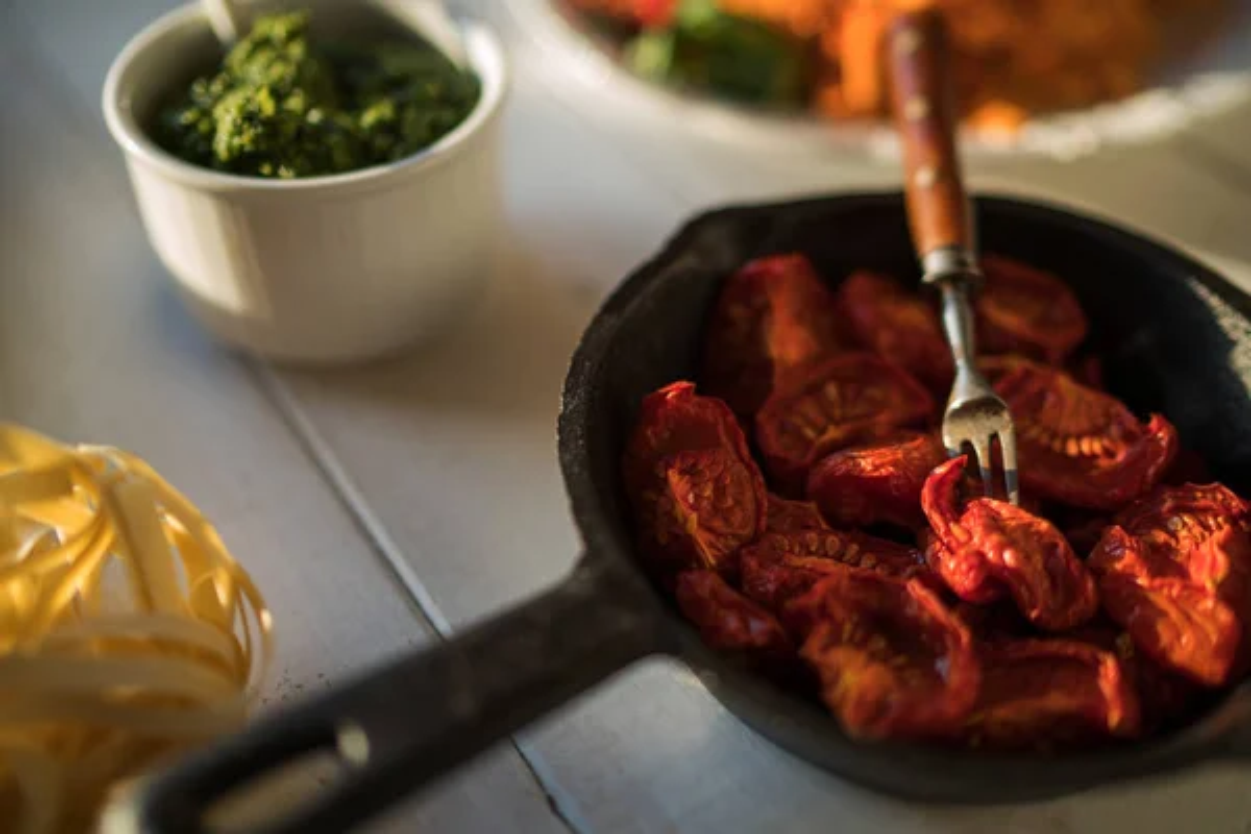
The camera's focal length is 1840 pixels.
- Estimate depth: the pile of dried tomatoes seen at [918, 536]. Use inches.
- 14.9 inches.
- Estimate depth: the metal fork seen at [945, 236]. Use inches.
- 15.8 inches.
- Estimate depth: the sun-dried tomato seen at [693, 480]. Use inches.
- 14.3 inches.
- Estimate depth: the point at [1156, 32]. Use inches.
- 21.2 inches.
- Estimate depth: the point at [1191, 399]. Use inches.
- 15.6 inches.
